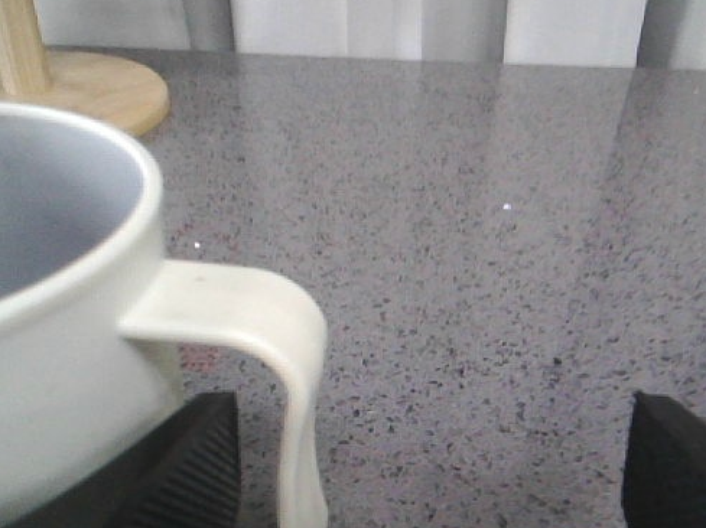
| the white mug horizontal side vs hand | Left. |
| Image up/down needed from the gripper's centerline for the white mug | Up. |
